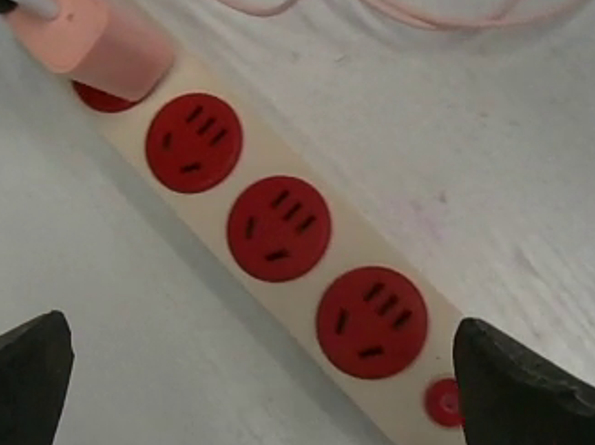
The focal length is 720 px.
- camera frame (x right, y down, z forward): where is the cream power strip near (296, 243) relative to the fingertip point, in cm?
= (0.8, -2.0, 9.2)
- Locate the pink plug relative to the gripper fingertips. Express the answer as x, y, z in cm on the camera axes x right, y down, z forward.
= (-5.3, -8.1, 6.9)
